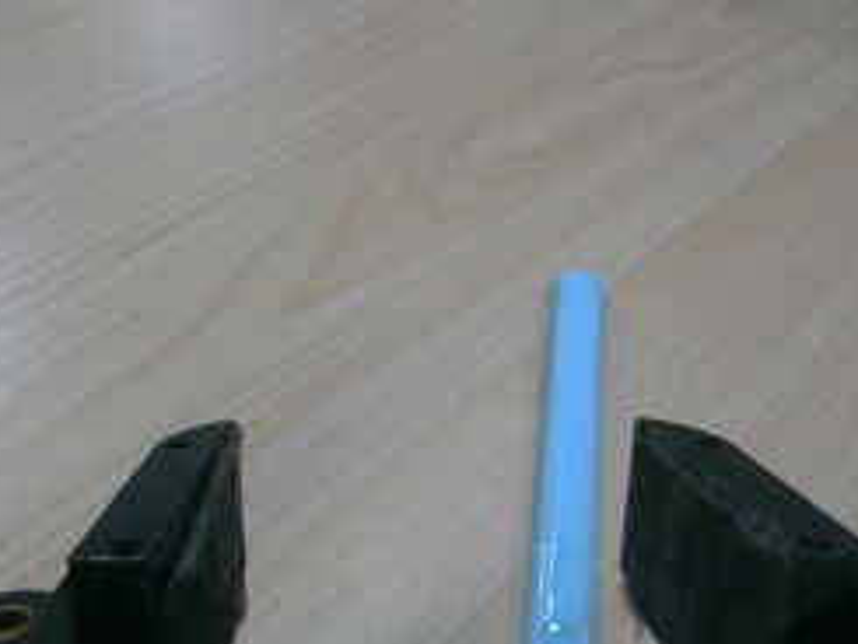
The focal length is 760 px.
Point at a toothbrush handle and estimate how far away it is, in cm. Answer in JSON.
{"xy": [565, 526], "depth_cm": 16.1}
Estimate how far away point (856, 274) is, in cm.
22.1
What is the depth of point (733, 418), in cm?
18.4
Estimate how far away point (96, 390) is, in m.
0.18
